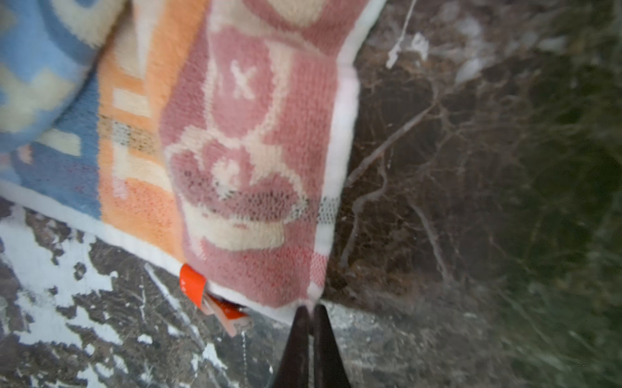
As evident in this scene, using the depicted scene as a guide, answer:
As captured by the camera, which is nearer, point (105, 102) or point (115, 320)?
point (105, 102)

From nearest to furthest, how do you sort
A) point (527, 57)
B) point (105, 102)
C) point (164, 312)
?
point (527, 57) < point (105, 102) < point (164, 312)

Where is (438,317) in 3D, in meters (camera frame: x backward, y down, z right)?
(-0.096, 0.051, 0.057)

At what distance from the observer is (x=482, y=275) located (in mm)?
89

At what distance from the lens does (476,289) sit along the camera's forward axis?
3.57 inches

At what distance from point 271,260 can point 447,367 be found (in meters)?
0.093

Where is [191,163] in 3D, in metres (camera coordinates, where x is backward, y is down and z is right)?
(-0.085, -0.012, -0.046)

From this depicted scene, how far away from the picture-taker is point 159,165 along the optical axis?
0.100 m

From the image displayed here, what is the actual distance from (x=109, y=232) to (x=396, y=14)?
0.168 meters

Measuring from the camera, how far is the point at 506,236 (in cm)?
8.5

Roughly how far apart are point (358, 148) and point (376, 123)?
0.011 metres

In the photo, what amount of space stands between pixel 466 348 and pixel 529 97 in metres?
0.098

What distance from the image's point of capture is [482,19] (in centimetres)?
7.3

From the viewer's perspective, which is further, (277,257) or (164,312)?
(164,312)

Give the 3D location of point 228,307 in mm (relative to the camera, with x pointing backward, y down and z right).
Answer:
(-111, 54, -42)

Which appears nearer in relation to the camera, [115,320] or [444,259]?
[444,259]

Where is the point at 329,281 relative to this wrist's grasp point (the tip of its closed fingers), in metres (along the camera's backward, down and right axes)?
(-0.009, -0.012, 0.010)

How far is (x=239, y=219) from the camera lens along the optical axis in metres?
0.088

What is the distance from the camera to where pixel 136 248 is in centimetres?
12.0

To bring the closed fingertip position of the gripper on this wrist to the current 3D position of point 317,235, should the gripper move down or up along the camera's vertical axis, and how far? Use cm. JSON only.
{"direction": "up", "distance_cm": 3.4}

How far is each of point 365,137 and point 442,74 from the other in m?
0.033

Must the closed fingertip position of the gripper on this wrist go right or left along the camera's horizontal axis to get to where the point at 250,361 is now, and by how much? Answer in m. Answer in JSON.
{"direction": "left", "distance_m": 0.033}

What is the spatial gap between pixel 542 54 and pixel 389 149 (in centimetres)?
5.4

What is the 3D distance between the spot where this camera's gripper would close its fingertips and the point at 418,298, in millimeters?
50

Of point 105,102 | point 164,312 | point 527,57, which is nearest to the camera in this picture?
point 527,57

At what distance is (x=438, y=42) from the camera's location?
0.077 m

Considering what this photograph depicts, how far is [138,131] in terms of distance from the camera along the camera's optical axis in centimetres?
9.8
